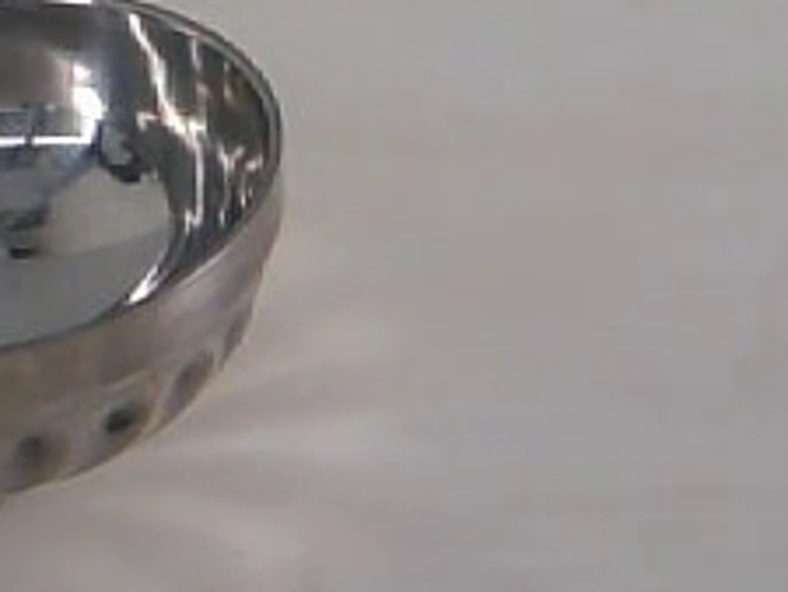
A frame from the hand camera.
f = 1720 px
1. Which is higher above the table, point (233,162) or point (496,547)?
point (233,162)
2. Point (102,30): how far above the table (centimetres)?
6.9 centimetres
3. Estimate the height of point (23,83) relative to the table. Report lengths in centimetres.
5.8 centimetres
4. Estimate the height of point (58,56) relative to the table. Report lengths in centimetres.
6.3 centimetres
